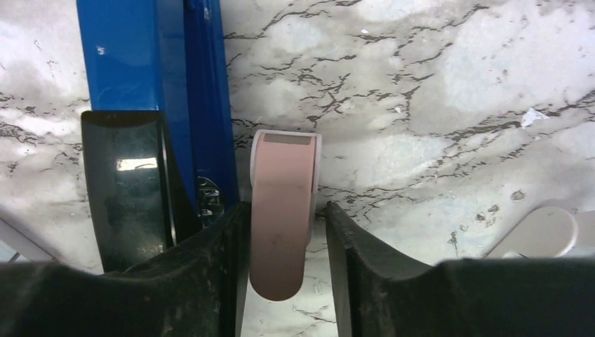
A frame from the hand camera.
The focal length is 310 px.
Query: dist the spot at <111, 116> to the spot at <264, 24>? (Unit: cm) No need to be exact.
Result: approximately 7 centimetres
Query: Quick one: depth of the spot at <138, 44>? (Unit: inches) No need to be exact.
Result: approximately 3 inches
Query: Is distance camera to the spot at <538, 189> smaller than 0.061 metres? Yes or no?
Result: no
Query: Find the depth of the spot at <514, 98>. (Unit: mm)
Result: approximately 126 millimetres
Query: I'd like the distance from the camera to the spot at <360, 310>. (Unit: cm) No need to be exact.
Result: approximately 8 centimetres
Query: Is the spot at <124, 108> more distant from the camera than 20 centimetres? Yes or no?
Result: no
